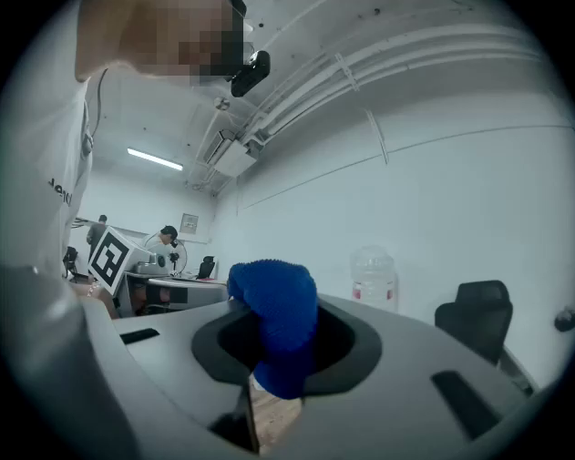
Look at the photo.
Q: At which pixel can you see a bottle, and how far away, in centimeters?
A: (x=374, y=278), 63 cm
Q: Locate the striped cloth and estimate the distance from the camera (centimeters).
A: I'd need a view that shows the striped cloth, and this one doesn't.
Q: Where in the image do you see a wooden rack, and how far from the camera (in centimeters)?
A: I'd need a view that shows the wooden rack, and this one doesn't.
